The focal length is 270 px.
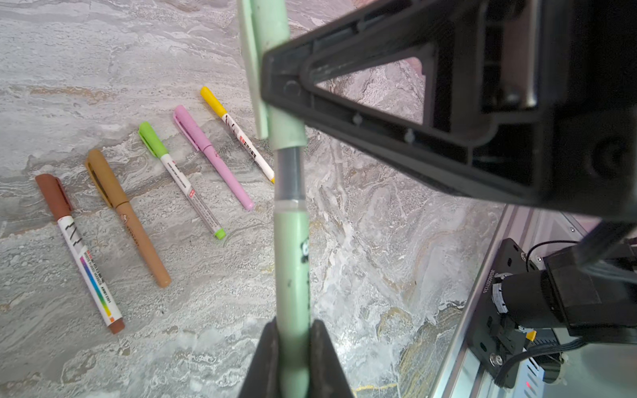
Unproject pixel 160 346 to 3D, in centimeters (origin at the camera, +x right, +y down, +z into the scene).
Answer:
(-13.1, 11.3, 22.0)

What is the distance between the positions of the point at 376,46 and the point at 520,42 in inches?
1.48

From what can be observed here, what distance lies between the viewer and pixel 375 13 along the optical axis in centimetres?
7.7

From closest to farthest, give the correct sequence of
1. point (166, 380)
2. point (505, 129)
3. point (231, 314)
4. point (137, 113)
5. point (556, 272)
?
point (505, 129)
point (166, 380)
point (231, 314)
point (137, 113)
point (556, 272)

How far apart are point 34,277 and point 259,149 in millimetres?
229

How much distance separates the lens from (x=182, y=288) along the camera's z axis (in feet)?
0.791

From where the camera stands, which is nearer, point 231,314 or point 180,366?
point 180,366

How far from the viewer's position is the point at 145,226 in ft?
0.802

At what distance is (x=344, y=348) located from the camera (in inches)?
11.37

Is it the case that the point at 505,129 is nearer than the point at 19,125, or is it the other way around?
the point at 505,129

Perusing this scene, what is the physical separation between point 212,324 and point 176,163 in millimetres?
155

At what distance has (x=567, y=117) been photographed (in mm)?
66

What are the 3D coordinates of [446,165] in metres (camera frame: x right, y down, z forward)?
(0.033, -0.009, 0.074)

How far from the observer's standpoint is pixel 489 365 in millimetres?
354

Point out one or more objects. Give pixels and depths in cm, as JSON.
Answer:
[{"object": "cap", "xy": [268, 27], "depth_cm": 8.2}]

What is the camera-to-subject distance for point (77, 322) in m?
0.201

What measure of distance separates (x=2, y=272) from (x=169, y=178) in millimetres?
137

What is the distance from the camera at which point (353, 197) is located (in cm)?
36.7
